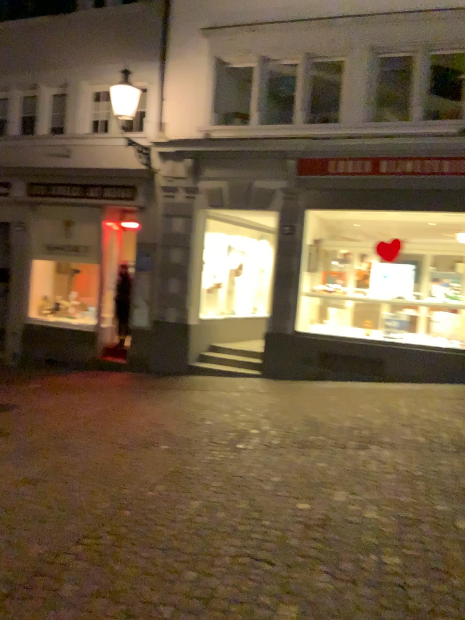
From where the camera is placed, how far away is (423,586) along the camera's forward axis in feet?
7.79

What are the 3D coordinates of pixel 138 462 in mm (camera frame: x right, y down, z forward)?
(-771, 1314, 4270)

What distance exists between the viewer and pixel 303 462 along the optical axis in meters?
4.23

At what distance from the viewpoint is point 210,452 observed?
4.45m

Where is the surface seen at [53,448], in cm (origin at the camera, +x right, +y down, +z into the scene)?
(-160, 130, 465)

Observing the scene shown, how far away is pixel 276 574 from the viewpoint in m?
2.53

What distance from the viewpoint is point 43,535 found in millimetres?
3051

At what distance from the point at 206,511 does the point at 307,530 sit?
677 mm

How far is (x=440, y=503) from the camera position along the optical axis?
3371 millimetres

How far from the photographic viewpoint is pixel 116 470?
13.6ft

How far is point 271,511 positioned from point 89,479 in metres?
1.49

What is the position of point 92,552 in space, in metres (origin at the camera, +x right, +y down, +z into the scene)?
(-0.76, 1.35, 2.81)

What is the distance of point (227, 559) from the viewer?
8.82 feet

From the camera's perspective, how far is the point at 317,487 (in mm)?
3721
